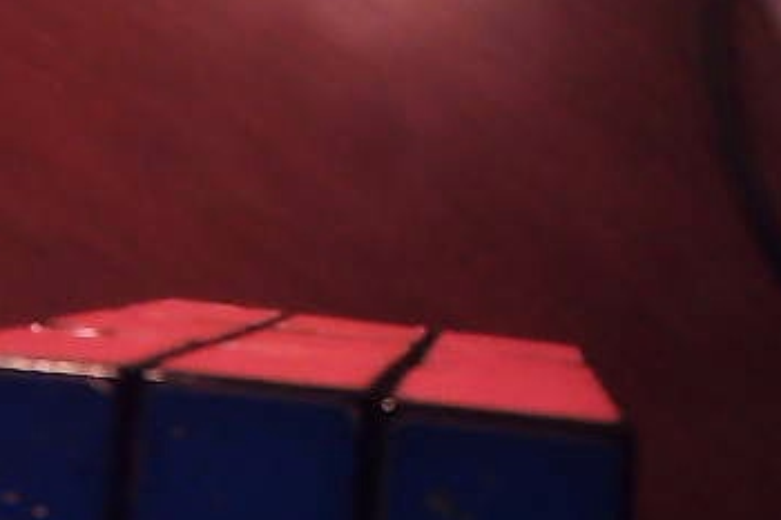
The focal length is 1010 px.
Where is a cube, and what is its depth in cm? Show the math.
Position in the image: (503, 496)
Edge pixels: (380, 496), (627, 516)
Span in the image = √((627 − 380)² + (516 − 496)²) = 248 px
Real span ≈ 1.8 cm
Distance = focal length × real span / span in the image = 1010 × 1.8 / 248 = 7.3 cm
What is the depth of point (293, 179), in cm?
24.6
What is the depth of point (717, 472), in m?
0.205
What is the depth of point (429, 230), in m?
0.234
